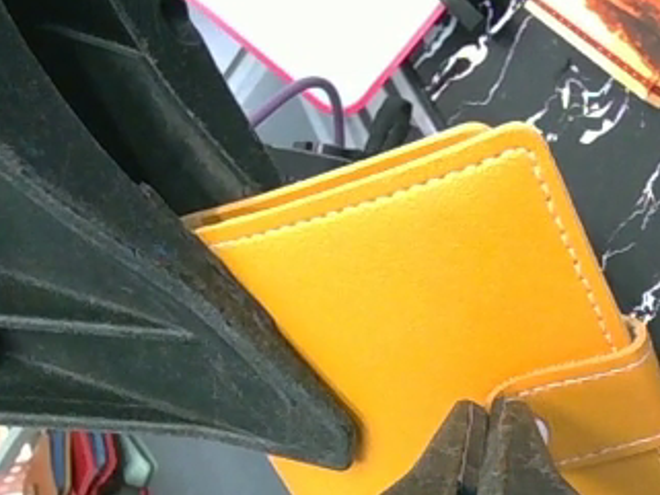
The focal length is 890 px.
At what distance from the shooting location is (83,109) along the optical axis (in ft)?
0.567

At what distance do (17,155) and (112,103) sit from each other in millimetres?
30

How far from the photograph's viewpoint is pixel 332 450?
0.164 m

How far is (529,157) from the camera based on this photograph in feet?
0.425

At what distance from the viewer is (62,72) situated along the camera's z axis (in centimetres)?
17.1

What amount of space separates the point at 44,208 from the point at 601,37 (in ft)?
1.266

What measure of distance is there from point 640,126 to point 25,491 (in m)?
0.631

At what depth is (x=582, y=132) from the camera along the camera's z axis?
494mm

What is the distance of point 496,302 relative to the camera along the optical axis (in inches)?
5.63

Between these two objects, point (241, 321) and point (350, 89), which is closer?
point (241, 321)

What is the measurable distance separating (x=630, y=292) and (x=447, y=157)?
13.58 inches

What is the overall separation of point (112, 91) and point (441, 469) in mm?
96

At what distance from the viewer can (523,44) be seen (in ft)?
1.785

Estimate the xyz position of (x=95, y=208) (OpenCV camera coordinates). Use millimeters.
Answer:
(-35, -6, 150)

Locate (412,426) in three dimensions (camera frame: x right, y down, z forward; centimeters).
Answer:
(1.5, 3.2, 16.0)

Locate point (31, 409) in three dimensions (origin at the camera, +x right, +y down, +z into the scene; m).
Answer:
(-0.053, 0.030, 0.177)

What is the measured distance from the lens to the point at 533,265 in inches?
5.42

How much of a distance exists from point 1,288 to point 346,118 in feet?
1.546

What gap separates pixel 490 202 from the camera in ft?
0.443
